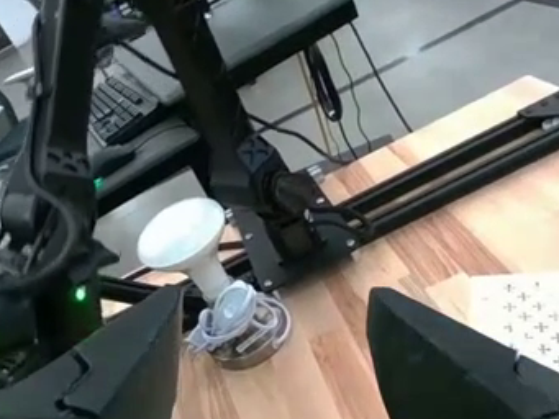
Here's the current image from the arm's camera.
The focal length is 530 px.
What is the Euclidean distance between the spot at <497, 15> and the spot at <538, 282> in centimetres? Roughly is fine. Answer in a sentence. Going straight from the spot at <497, 15> to the spot at <538, 282> covers 315 cm.
Which sits in front relative to the camera, the spot at <207, 262> or the spot at <497, 15>? Answer in a sentence. Depth-wise, of the spot at <207, 262> and the spot at <497, 15>, the nearer is the spot at <207, 262>.
The spot at <425, 84> is it farther from camera than the spot at <86, 270>? Answer yes or no. Yes
For the spot at <459, 112> and the spot at <53, 226>, which is farther from the camera? Answer in a sentence. Between the spot at <459, 112> and the spot at <53, 226>, the more distant from the lens is the spot at <459, 112>.
Along the viewing direction, how far away is the spot at <538, 282> in centimetres? Roughly is fine. Answer in a sentence. The range from the camera to the spot at <538, 282> is 35 cm.
Give the 3D distance separating the spot at <53, 226> and the spot at <207, 262>. In centimetres, please. Roughly is fine. Answer in a sentence. The spot at <53, 226> and the spot at <207, 262> are 17 cm apart.
